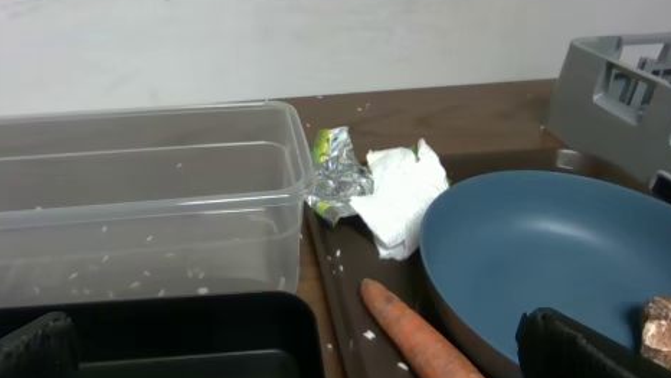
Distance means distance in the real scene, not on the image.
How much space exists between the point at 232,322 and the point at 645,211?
29.6 centimetres

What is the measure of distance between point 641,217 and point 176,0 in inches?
19.55

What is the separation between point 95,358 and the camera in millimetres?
266

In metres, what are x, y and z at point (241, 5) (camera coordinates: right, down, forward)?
(-0.112, -0.218, 0.540)

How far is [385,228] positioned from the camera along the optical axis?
14.09 inches

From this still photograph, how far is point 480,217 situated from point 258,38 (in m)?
0.354

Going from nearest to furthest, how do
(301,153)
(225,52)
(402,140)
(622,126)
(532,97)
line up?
(301,153) → (622,126) → (402,140) → (225,52) → (532,97)

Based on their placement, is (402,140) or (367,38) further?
(367,38)

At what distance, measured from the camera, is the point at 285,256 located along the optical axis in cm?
28.8

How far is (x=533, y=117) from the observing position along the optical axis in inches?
23.05

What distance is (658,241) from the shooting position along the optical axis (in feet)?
1.121

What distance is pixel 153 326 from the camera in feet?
0.869

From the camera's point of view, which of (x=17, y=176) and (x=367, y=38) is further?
(x=367, y=38)

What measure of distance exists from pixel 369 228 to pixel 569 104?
300 mm

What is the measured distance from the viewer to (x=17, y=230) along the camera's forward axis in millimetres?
233

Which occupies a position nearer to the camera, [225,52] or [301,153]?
[301,153]

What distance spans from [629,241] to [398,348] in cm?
19.4

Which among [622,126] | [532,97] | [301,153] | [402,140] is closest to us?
[301,153]

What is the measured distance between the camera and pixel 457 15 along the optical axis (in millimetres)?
610

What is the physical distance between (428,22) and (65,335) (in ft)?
1.957

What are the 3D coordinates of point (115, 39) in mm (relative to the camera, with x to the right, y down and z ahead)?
(-260, -176, 527)

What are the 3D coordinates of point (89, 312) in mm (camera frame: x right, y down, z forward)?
(-137, 69, 253)

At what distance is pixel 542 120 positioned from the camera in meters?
0.578
